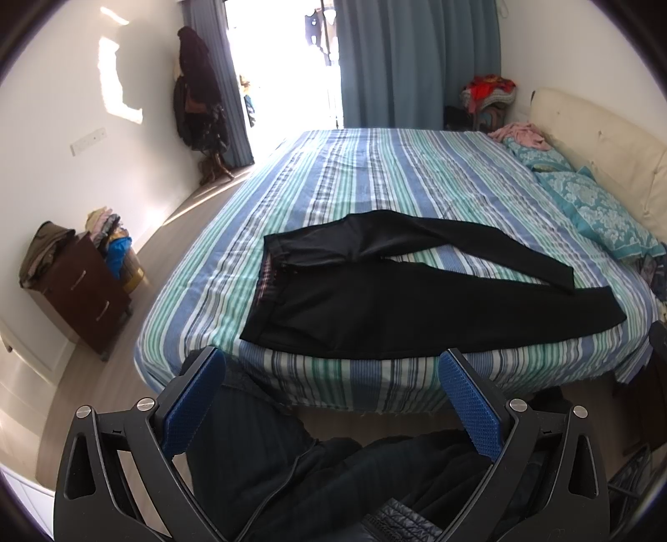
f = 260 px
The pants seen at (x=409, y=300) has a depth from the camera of 0.48 m.
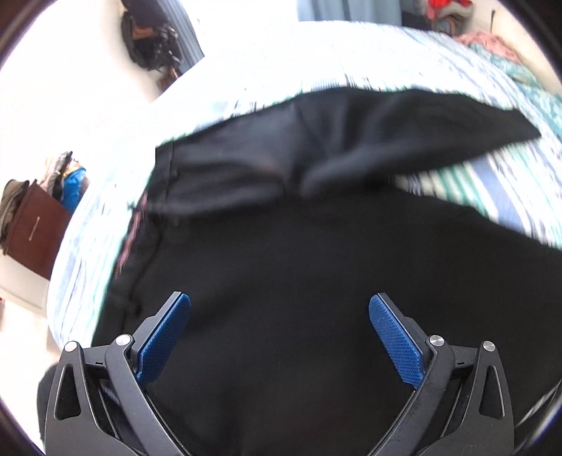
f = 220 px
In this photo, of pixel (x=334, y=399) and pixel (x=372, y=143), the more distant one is pixel (x=372, y=143).
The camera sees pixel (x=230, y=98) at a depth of 0.35 m.
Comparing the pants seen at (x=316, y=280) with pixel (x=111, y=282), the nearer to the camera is the pants seen at (x=316, y=280).
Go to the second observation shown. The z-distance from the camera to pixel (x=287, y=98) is 0.30 m.
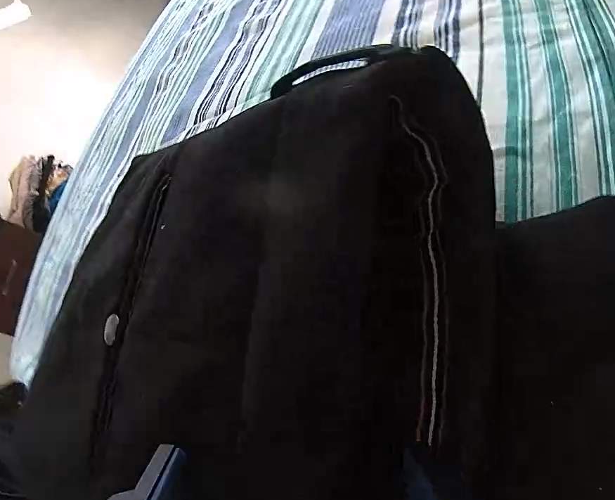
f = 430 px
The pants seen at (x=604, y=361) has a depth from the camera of 0.10 m.
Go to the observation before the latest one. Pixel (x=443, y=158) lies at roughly 0.18 m from the camera.
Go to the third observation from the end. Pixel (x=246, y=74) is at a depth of 2.42 m.
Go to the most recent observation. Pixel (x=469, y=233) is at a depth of 0.12 m.
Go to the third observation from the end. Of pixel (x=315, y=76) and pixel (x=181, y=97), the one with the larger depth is pixel (x=315, y=76).
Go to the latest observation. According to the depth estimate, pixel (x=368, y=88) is 0.12 m from the camera.
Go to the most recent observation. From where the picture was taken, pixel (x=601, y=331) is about 0.10 m away.
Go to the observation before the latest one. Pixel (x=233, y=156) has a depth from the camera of 0.24 m.
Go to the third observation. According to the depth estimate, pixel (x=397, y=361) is 0.11 m from the camera.
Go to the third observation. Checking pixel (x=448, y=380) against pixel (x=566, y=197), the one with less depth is pixel (x=448, y=380).
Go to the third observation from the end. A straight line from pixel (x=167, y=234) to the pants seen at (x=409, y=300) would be 2.06 m long.
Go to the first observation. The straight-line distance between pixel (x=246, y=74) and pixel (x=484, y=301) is 3.58 m.
